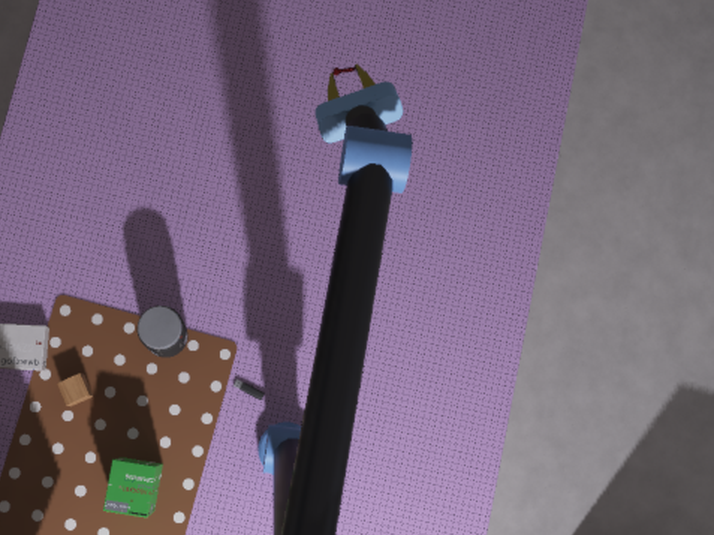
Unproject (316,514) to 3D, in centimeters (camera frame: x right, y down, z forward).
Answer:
(-3.8, 23.4, 84.4)

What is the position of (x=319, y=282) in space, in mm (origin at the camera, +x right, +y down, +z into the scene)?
(-63, 25, 1511)

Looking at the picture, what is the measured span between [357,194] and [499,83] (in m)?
0.705

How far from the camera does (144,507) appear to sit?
4.234ft

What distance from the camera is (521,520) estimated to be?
2331mm

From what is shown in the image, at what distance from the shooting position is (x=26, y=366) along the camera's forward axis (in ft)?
4.570

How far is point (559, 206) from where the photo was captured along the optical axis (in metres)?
2.501

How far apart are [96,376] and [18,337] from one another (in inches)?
5.40

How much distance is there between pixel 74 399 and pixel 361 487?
482mm

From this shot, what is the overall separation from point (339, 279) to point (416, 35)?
0.788 m

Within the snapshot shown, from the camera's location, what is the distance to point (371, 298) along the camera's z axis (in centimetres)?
96.0

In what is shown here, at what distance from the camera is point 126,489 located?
4.239ft

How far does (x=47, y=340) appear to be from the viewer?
142.5 centimetres

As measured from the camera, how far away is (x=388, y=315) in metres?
1.515
